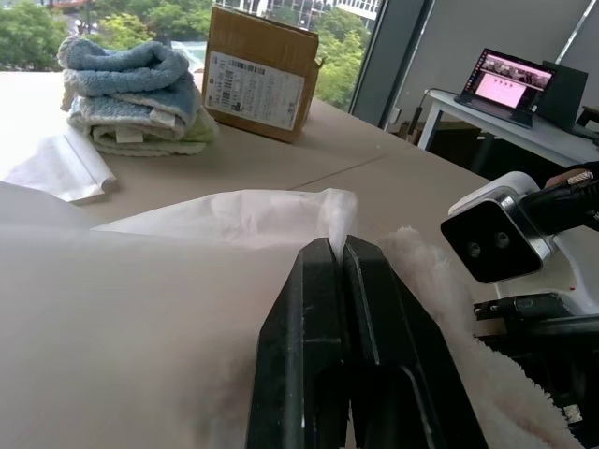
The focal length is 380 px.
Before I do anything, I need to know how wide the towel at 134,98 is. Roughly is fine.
125 mm
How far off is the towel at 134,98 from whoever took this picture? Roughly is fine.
351 mm
